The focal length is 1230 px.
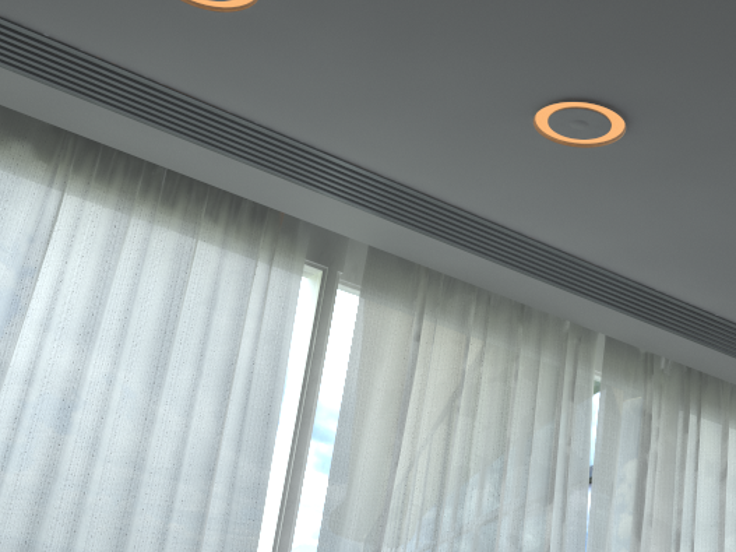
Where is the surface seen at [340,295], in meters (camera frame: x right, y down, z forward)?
(-0.10, 0.07, 4.49)

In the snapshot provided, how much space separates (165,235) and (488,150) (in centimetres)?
116

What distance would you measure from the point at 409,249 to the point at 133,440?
1.13m

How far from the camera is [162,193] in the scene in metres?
4.06

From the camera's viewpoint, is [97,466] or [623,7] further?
[97,466]

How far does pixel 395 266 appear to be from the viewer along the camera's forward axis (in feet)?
14.4

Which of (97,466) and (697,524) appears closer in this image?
(97,466)

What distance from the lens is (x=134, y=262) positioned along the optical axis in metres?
3.93

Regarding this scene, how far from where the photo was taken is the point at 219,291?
4.07m

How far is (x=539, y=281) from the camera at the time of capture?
14.3ft

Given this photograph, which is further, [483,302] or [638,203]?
[483,302]

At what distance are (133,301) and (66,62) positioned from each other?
0.82m

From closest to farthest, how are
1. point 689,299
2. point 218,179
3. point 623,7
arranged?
point 623,7 < point 218,179 < point 689,299

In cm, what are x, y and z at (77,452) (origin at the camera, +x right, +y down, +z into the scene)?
(-84, 51, 372)

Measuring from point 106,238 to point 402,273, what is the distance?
1074 mm

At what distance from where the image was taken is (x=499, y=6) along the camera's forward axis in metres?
2.80

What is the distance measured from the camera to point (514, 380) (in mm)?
4499

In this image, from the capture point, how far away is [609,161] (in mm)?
3420

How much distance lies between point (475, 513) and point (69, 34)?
2158 millimetres

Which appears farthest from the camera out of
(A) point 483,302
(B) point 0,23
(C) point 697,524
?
(C) point 697,524

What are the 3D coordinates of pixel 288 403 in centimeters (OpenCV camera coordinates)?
(-26, 43, 422)

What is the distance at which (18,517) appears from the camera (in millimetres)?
3578

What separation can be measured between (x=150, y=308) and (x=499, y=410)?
1.31 meters
